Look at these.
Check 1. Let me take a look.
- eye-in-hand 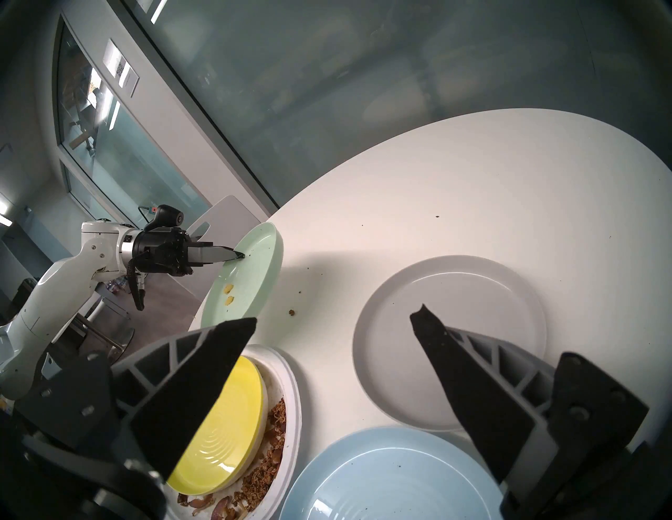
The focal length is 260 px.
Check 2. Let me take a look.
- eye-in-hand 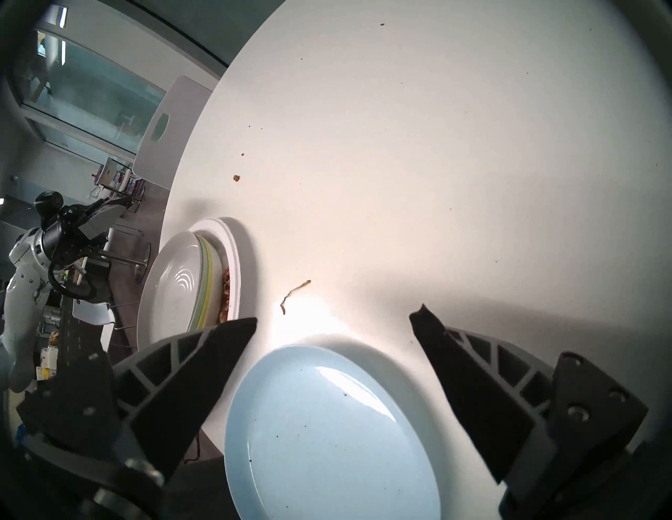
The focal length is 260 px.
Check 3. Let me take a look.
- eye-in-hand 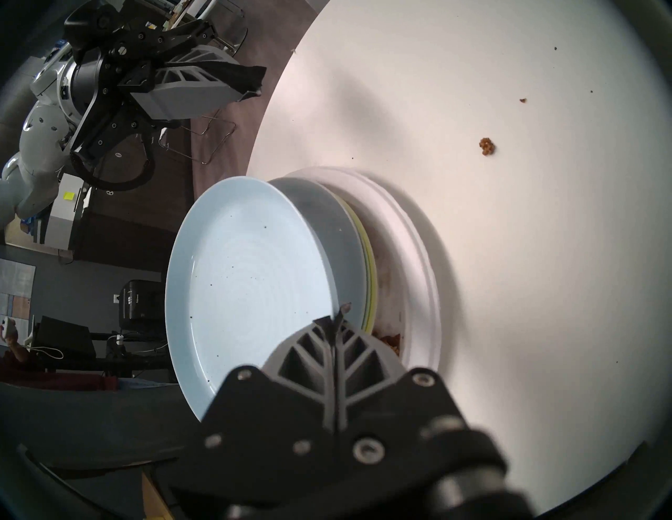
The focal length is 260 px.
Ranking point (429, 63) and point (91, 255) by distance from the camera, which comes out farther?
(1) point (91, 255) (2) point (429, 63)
1
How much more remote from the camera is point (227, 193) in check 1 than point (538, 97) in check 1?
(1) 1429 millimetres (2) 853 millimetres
2
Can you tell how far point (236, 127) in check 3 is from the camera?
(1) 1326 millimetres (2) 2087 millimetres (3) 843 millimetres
2
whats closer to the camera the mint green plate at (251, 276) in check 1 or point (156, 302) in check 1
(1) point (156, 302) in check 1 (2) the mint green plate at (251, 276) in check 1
2
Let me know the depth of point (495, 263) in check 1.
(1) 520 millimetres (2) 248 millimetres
2
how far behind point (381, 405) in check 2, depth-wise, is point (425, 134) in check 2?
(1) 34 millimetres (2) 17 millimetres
1
